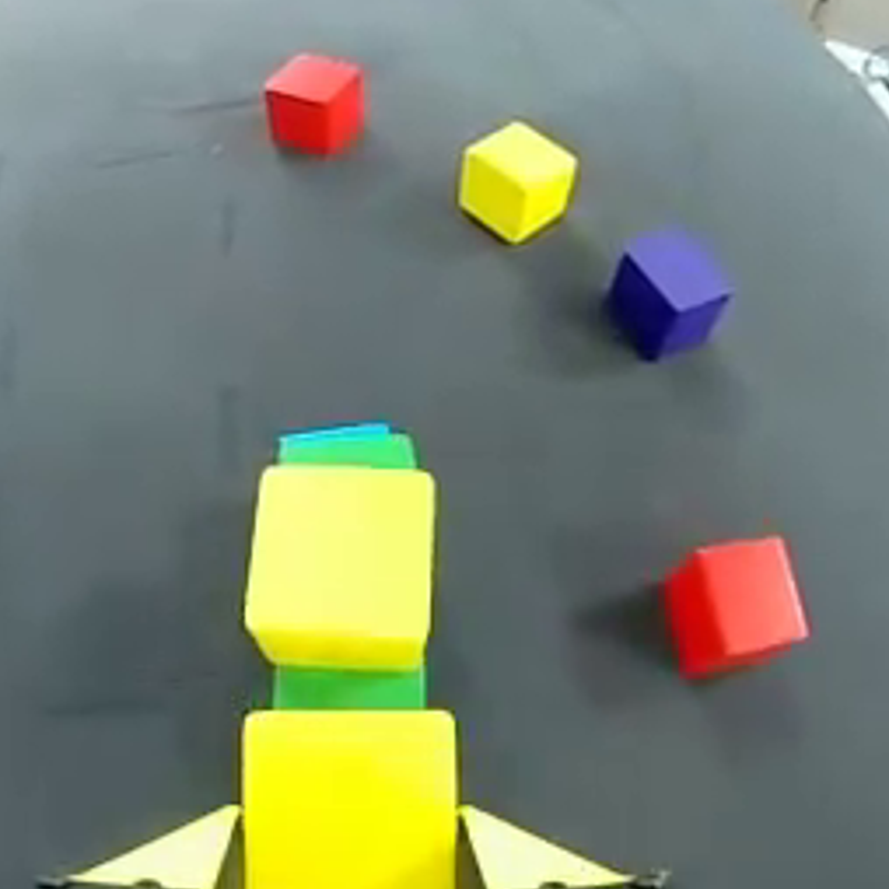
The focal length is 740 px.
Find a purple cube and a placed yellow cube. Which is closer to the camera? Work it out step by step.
Purple cube: at (663, 292), depth: about 21.7 cm
Placed yellow cube: at (344, 565), depth: about 12.4 cm
Depths: 12.4 < 21.7
Closer to the camera: placed yellow cube
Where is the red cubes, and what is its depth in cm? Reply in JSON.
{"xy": [733, 603], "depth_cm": 18.0}
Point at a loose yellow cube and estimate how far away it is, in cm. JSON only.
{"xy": [516, 180], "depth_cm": 23.6}
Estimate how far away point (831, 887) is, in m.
0.175
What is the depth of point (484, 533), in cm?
22.2
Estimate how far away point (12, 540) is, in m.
0.227
